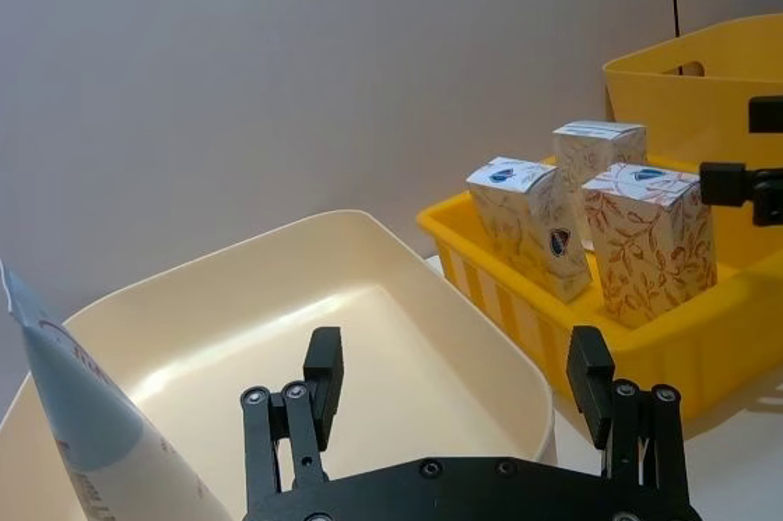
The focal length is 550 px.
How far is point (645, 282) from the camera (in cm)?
31.8
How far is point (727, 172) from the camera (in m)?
0.23
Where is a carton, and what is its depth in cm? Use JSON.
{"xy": [649, 218], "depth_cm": 29.0}
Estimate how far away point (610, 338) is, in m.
0.24
